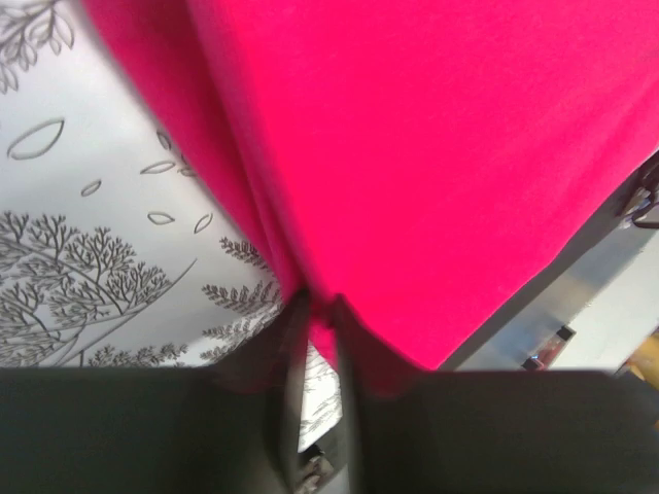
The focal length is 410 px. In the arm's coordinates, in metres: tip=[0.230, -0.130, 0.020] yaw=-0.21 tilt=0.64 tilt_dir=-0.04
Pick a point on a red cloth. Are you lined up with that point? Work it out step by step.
Red cloth: pixel (408, 153)
Where the gripper would land if lowered straight down: (317, 299)
Offset right in the image: about 0.042 m
Offset up in the image: about 0.045 m
Image right, in the arm's axes = (cos(yaw), sin(yaw)) = (cos(-0.21), sin(-0.21)) = (0.978, -0.208)
Image up, in the arm's axes = (-sin(yaw), cos(yaw)) = (0.208, 0.978)
Move = offset right * image right + offset up * image up = 0.042 * (0.978, -0.208) + 0.045 * (0.208, 0.978) = (0.050, 0.035) m
New position = tip + move = (0.230, -0.130) + (0.050, 0.035) = (0.280, -0.095) m
Distance to move = sqrt(0.050^2 + 0.035^2) = 0.061 m
Lined up (within 0.02 m)? 0.061 >= 0.02, so no
